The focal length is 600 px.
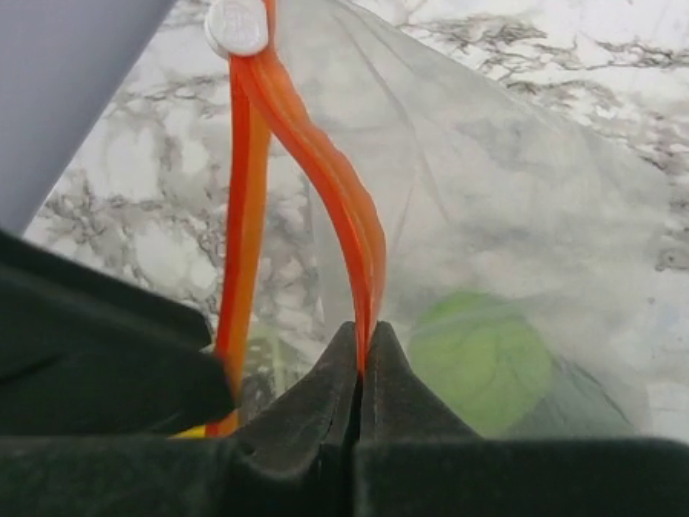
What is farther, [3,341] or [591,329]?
[591,329]

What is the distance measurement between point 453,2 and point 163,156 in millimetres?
308

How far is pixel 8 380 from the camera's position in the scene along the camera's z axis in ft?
0.37

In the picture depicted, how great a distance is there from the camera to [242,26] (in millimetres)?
142

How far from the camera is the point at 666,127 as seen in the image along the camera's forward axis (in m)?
0.38

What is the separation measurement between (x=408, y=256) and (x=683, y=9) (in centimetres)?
26.8

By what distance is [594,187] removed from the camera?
39.0 centimetres

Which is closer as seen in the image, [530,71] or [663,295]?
[663,295]

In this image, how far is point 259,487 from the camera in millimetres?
43

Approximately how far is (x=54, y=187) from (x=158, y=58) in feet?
0.60

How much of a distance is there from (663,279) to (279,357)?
0.848 ft

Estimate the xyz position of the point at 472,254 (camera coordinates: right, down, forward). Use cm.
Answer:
(8.9, -0.3, 41.2)

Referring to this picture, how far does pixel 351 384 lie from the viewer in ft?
0.33

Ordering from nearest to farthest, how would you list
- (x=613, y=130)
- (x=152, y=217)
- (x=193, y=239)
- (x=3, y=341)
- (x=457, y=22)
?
(x=3, y=341) < (x=613, y=130) < (x=457, y=22) < (x=193, y=239) < (x=152, y=217)

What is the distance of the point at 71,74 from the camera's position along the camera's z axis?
692 millimetres

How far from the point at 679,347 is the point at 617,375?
0.04m

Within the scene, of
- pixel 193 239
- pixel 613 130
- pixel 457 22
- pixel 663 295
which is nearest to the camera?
pixel 663 295

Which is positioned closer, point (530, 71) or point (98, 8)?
point (530, 71)

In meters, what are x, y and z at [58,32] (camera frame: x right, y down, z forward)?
(-0.306, -0.243, 0.668)

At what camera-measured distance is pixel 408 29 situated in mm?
521

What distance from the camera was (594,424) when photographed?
33.3 centimetres

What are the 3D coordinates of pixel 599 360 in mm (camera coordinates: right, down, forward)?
(153, 61, 348)

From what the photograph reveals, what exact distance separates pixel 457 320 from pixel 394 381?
30.5cm
